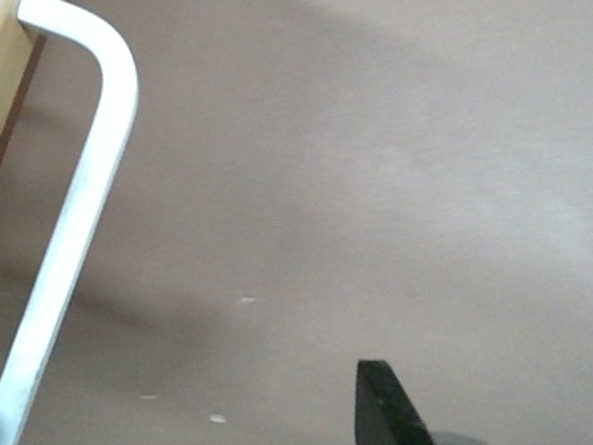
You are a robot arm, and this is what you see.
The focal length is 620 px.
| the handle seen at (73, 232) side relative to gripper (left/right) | Left |
